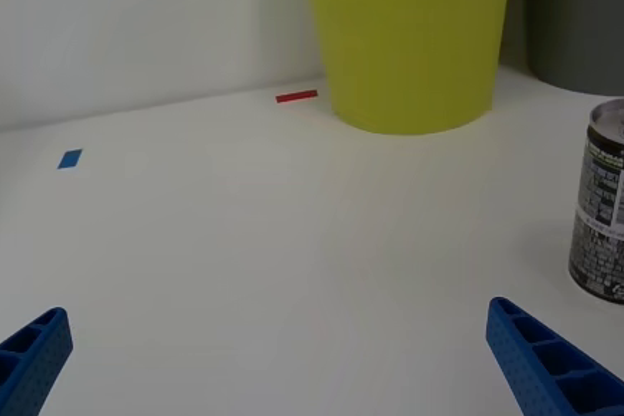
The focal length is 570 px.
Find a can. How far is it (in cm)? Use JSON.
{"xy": [604, 201], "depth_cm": 28.3}
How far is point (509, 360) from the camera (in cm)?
13.0
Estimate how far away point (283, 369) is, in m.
0.303
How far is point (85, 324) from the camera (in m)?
0.361
